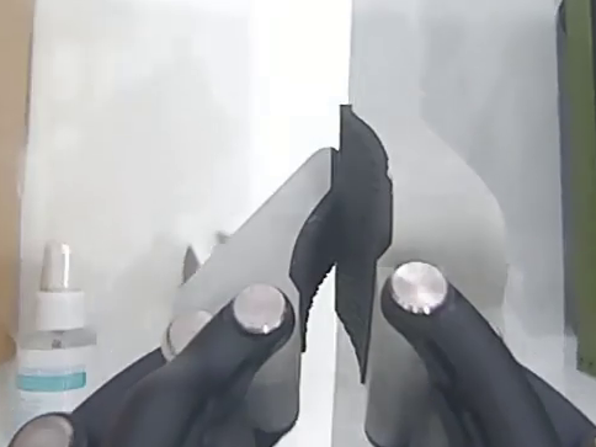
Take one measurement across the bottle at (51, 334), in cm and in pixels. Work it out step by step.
Real size ≈ 4.2 cm
Edge pixels: (20, 334), (95, 334)
Apparent size = 95 − 20 = 75 px
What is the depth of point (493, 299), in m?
0.093
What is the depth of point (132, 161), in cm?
34.3
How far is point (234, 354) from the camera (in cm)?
8.2
